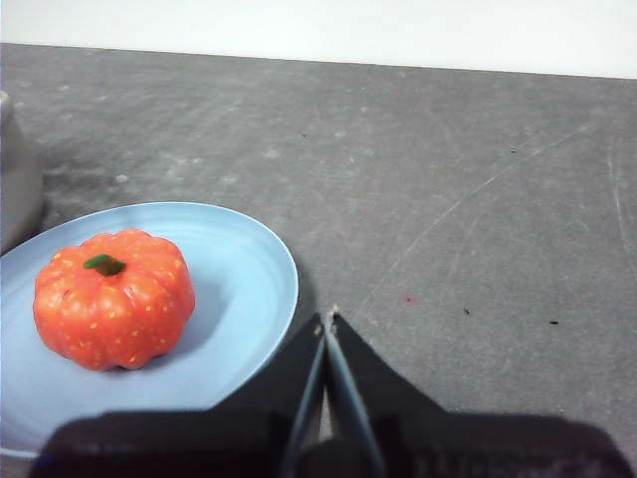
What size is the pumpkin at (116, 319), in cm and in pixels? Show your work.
Actual span: about 7.8 cm
Opposite edges: (102, 233), (124, 366)
Span in pixels = sqrt((124 - 102)^2 + (366 - 233)^2) = 135 px
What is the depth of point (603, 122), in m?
0.532
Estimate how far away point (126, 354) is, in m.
0.231
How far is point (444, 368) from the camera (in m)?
0.258
